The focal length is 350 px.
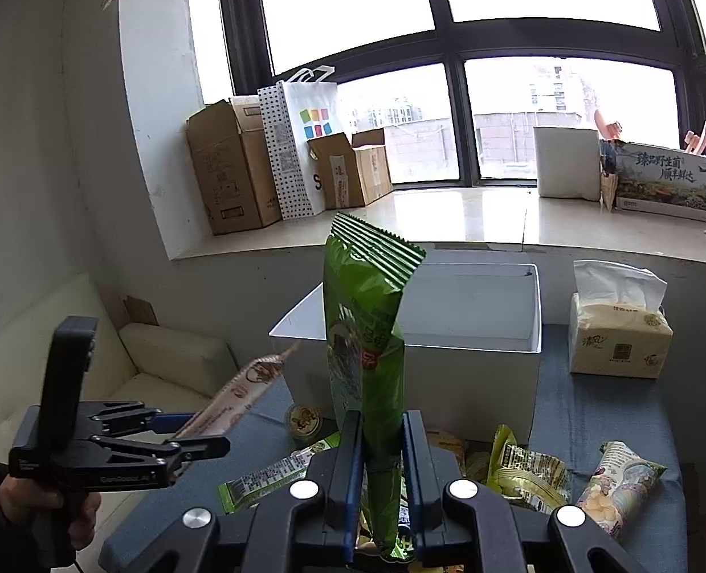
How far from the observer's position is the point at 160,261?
961 mm

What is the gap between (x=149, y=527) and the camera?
0.921 feet

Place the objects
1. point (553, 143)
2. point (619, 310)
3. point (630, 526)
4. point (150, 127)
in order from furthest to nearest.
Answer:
1. point (150, 127)
2. point (553, 143)
3. point (619, 310)
4. point (630, 526)

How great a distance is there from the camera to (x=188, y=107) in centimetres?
93.1

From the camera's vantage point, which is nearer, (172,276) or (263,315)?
(263,315)

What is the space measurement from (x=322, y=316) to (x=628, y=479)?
0.421 meters

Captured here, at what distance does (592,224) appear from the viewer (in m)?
0.532

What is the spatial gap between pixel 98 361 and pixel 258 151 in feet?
3.098

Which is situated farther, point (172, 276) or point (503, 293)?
point (172, 276)

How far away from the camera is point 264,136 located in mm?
914

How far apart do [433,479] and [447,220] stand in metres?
0.637

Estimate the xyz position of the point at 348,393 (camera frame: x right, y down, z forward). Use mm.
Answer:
(-2, 38, 121)

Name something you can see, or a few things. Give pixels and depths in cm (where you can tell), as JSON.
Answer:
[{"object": "tall green snack bag", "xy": [365, 348], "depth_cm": 8.7}, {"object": "tissue box", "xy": [620, 336], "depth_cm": 32.8}, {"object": "white box", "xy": [472, 348]}, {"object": "pink packet", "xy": [237, 393], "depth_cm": 27.1}]

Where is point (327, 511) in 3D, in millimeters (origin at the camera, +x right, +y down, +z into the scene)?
(-6, 48, 65)

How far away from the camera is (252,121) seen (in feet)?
2.879

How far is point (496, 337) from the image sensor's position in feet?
1.579

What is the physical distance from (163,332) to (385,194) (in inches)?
34.00

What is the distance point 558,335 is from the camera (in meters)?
0.463
